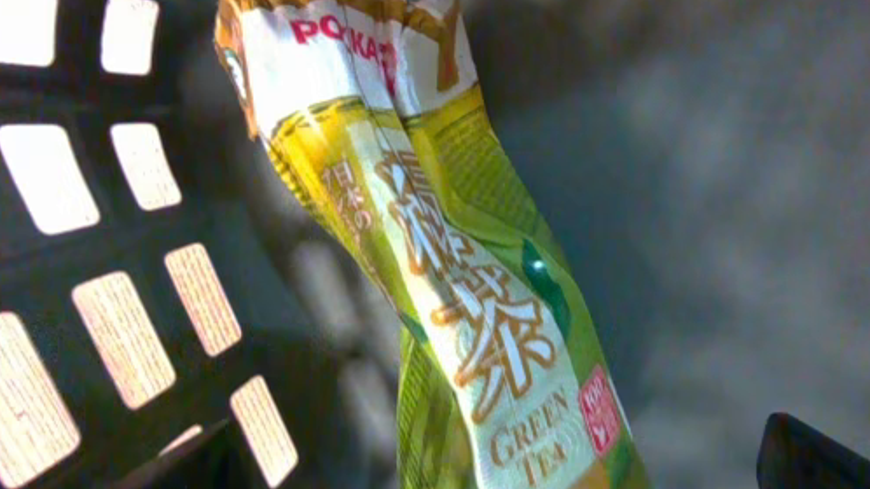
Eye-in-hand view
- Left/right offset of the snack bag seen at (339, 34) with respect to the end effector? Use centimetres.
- Lining my fingers up with the snack bag seen at (339, 34) takes a sideways move of 2.5 centimetres left.
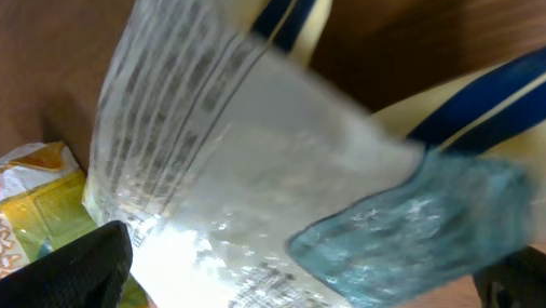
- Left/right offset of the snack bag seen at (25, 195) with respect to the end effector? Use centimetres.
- Lining my fingers up with the snack bag seen at (25, 195) takes a sideways move of 16.6 centimetres left.
